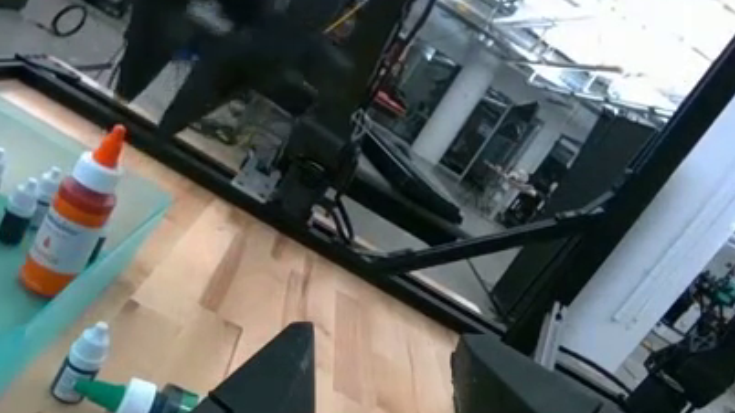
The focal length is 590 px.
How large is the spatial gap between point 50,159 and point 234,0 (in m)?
0.258

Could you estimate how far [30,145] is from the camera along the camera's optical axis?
1.625 feet

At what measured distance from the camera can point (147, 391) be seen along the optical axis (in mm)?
306

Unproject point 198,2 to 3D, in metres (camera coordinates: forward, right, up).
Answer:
(0.354, -0.101, 0.120)

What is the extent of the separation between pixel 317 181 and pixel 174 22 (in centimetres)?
43.6

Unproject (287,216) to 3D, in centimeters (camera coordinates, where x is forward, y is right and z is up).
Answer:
(73.8, -10.0, -1.3)

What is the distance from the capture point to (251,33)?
36.2 cm

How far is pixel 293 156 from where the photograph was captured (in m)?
0.780

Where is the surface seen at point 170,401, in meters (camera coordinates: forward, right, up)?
(0.309, -0.107, -0.106)

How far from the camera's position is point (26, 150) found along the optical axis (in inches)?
19.49

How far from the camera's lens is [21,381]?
313 millimetres

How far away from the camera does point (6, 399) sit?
29.5 centimetres

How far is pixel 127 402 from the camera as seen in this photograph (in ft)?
0.973

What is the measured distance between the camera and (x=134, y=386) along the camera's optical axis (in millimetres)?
308
